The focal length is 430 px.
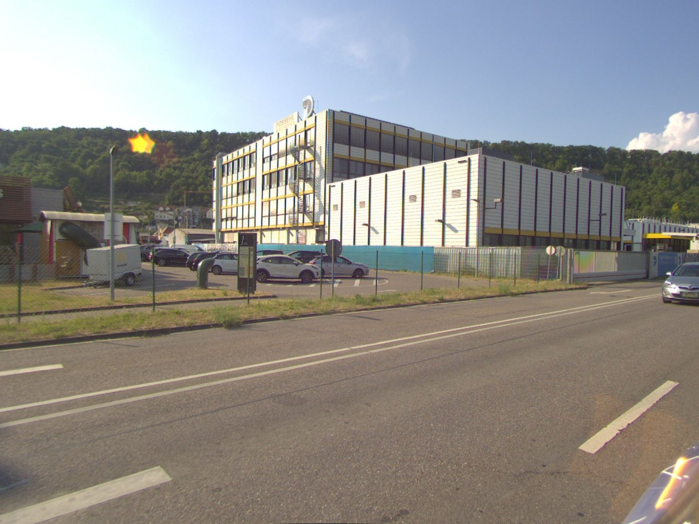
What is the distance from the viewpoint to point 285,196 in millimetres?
59944

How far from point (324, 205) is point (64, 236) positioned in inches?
1310

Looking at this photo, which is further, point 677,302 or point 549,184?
point 549,184

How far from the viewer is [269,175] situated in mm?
63876

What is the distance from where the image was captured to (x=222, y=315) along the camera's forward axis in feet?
31.0

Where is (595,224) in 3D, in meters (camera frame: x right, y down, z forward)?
(25.41, -3.71, 46.14)

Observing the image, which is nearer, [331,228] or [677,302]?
[677,302]

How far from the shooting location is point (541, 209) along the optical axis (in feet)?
132

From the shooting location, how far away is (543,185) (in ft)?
131

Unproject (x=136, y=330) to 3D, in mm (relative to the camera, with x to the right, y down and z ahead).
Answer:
(-4028, 1249, 8004)

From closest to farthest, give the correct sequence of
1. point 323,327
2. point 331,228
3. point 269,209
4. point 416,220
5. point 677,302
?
point 323,327, point 677,302, point 416,220, point 331,228, point 269,209

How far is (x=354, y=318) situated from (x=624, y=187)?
166 feet

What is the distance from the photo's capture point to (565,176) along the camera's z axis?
4229cm

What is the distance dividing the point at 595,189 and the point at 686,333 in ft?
138

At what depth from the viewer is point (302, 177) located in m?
55.4

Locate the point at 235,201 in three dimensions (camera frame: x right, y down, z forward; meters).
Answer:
(-19.86, -10.09, 74.62)

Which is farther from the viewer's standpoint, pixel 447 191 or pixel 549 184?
pixel 549 184

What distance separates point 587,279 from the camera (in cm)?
2710

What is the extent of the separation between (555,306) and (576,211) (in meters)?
34.3

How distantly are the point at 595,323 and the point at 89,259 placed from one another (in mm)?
19809

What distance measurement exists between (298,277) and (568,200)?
30693 mm

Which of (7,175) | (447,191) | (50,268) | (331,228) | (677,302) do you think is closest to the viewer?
(677,302)

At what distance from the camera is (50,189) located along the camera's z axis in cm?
2848
